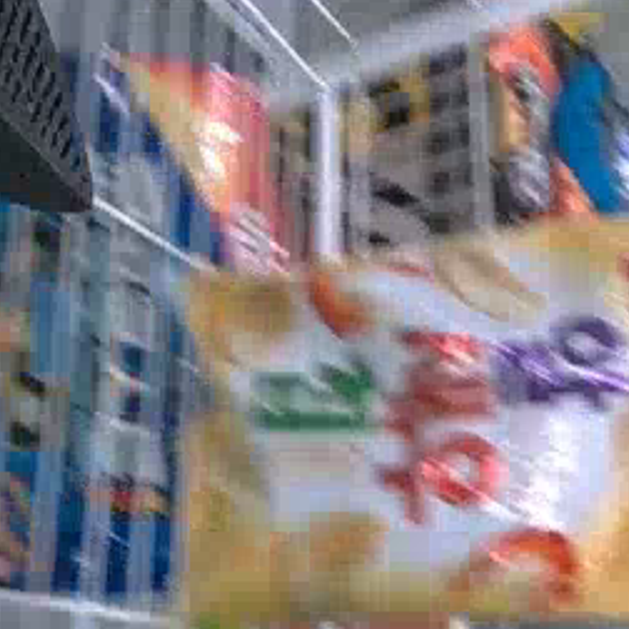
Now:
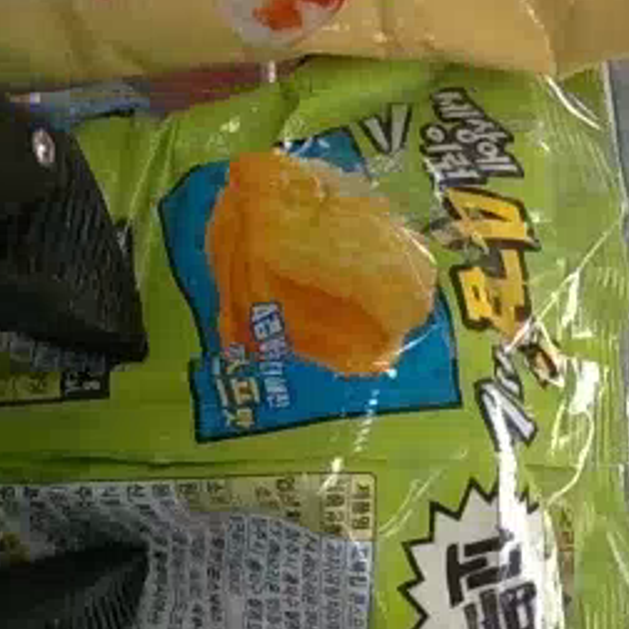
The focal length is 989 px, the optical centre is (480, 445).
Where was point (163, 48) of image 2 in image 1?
[482, 620]
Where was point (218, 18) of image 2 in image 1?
[512, 612]
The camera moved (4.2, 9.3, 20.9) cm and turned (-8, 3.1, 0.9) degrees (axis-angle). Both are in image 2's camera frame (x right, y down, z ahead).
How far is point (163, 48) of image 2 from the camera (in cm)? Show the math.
Same point in image 1: (482, 620)
Lens distortion: small
With the camera's turn undone = (482, 620) rotated by (8, -3.1, -0.9) degrees = (430, 481)
Shift in y = 481 − 48 = 433 px
Pixels from centre = 481 − 445 = 36 px
Depth = (focal length × move down − pixels from centre × move ahead) / shift = (989 × 9.3 − 36 × 20.9) / 433 = (9197.7 − 752.4) / 433 = 8445.3 / 433 = 19.5 cm
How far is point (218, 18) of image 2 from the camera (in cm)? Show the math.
Same point in image 1: (512, 612)
Lens distortion: small
With the camera's turn undone = (512, 612) rotated by (8, -3.1, -0.9) degrees = (460, 472)
Shift in y = 472 − 18 = 454 px
Pixels from centre = 472 − 445 = 27 px
Depth = (focal length × move down − pixels from centre × move ahead) / shift = (989 × 9.3 − 27 × 20.9) / 454 = (9197.7 − 564.3) / 454 = 8633.4 / 454 = 19.0 cm
